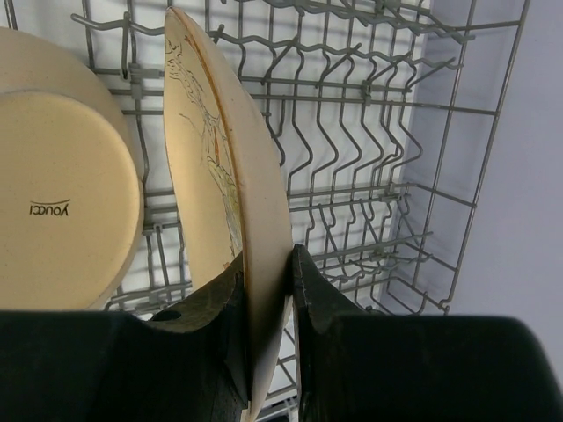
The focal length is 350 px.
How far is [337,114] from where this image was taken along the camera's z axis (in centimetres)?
36.8

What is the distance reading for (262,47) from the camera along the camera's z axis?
30.8 centimetres

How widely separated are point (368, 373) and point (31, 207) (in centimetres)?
20.9

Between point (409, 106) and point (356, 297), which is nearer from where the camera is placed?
point (409, 106)

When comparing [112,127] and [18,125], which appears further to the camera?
[112,127]

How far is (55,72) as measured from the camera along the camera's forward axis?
0.189 m

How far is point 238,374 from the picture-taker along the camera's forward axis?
0.083m

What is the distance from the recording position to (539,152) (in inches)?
13.23

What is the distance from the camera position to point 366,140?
39.6 centimetres

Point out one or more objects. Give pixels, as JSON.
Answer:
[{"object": "floral plate", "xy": [220, 176]}]

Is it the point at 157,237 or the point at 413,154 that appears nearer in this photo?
the point at 157,237

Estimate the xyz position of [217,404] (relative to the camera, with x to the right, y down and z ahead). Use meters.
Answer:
(-0.014, 0.040, 0.070)

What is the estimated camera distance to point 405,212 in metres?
0.461

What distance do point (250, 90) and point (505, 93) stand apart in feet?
0.848

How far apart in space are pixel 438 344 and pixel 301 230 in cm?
36.2

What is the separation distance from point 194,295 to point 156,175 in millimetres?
235

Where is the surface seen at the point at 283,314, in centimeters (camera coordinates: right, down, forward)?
(-0.2, 3.8, 12.6)

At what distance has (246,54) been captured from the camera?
0.303 meters
